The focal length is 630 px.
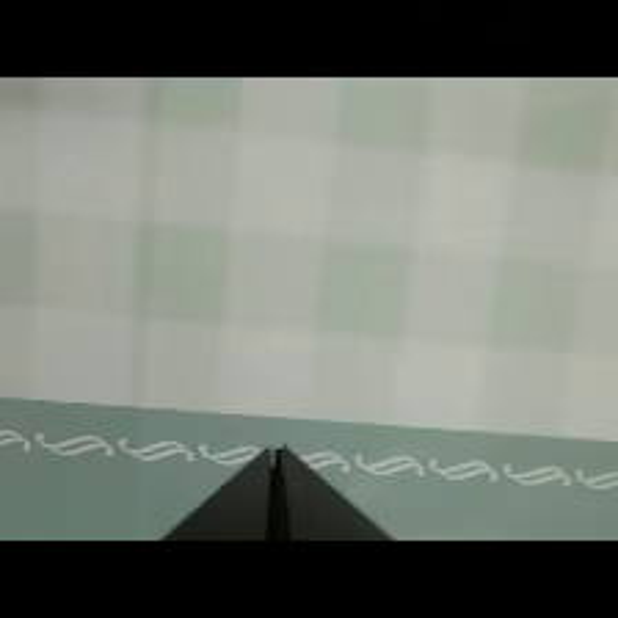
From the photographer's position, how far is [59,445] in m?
0.285

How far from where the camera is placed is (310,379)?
0.292 m

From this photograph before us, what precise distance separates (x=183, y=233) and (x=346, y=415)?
11.2 centimetres

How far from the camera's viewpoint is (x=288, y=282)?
0.934 ft

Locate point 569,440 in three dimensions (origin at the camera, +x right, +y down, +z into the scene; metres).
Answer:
(0.146, 0.047, 0.307)

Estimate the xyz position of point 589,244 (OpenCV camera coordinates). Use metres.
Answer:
(0.149, -0.046, 0.294)

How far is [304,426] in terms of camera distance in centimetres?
29.5

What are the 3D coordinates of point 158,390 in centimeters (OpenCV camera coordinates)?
(-5.0, 2.1, 28.6)

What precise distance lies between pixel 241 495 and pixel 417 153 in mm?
189

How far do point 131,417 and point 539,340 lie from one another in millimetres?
194

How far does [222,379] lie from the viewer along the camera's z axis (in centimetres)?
28.8

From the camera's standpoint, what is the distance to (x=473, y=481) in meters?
0.307

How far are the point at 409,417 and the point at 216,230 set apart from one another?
125 mm

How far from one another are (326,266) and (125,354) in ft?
0.323

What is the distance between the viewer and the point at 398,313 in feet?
0.957

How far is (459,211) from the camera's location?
287 mm

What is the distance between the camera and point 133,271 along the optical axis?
0.277 meters

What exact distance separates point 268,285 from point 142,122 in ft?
0.287
